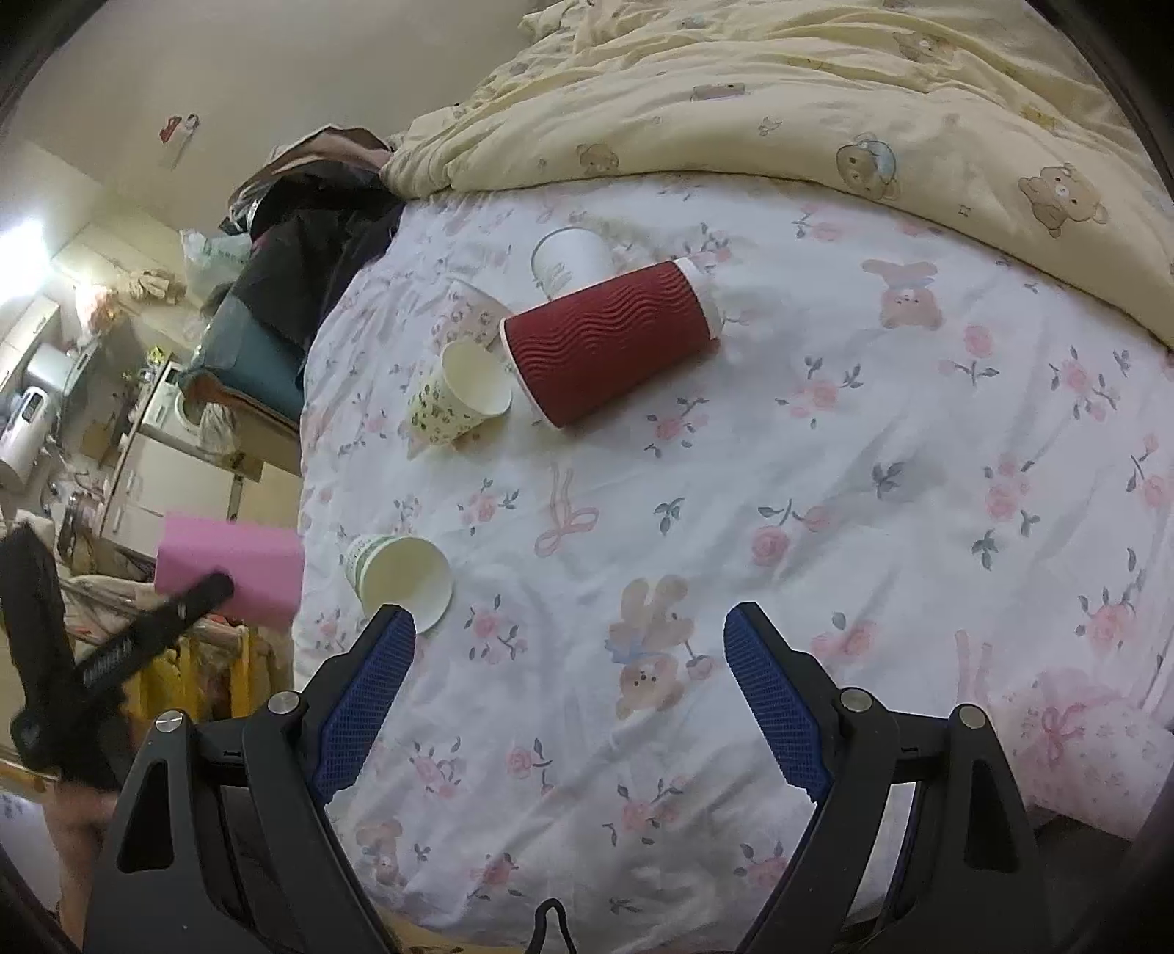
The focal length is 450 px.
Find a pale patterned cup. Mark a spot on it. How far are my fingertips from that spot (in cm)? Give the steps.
Where the fingertips would meet: pixel (572, 612), depth: about 12.9 cm
Pale patterned cup: pixel (467, 389), depth: about 32.9 cm
Ahead = object depth - fingertip depth = 32.9 - 12.9 = 20.0 cm
Right of the fingertips: about -7.7 cm
Down from the fingertips: about -11.1 cm
Distance = sqrt(ahead^2 + right^2 + down^2) = sqrt(20.0^2 + (-7.7)^2 + (-11.1)^2) = 24.1 cm
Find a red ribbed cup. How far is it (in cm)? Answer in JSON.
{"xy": [580, 349], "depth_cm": 25.7}
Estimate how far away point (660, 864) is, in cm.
16.3
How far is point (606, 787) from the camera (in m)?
0.201
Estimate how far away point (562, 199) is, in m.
0.447
